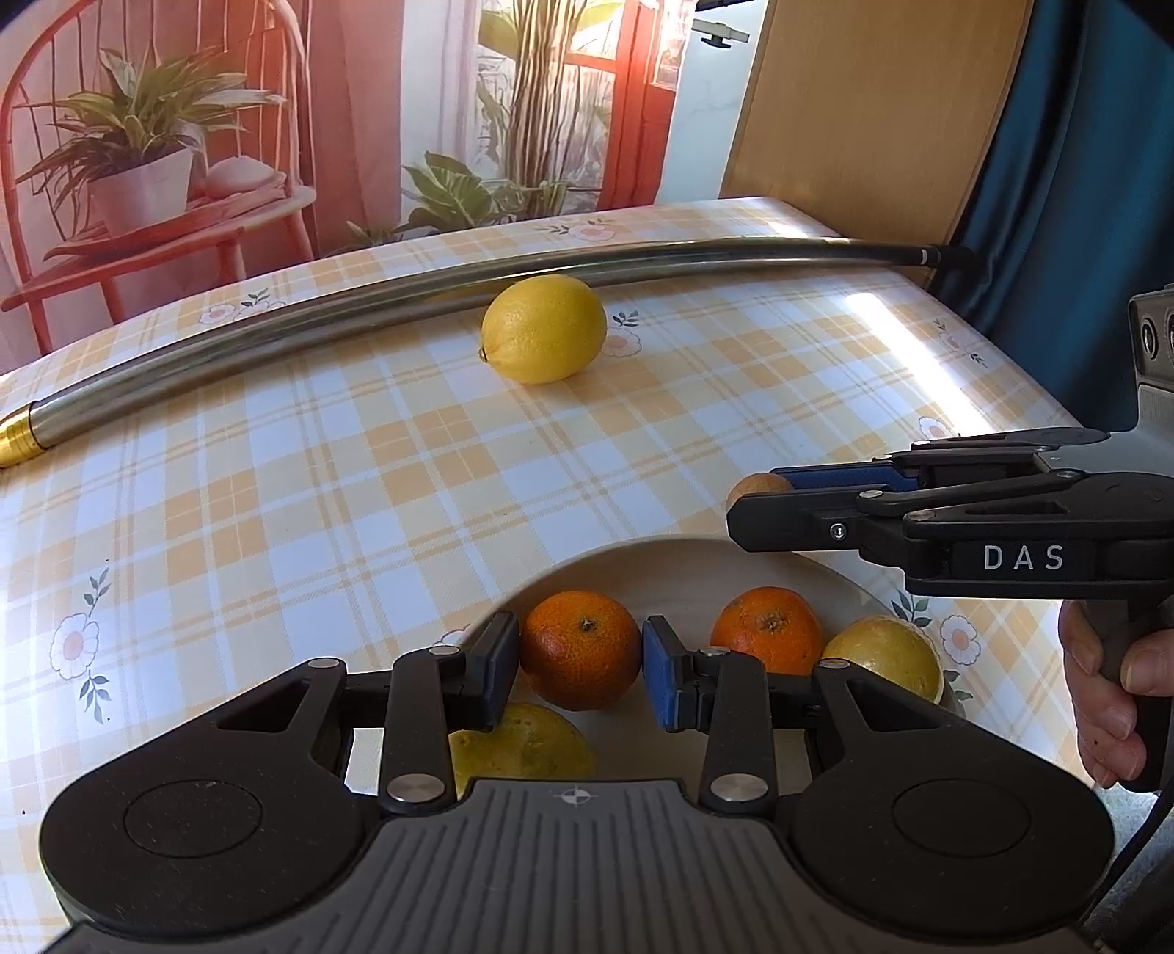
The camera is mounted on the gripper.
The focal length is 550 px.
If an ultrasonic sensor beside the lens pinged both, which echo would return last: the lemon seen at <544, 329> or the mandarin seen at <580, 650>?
the lemon
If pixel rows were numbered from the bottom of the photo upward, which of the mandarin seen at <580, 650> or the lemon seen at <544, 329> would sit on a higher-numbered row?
the lemon
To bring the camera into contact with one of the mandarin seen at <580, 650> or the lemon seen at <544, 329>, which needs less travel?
the mandarin
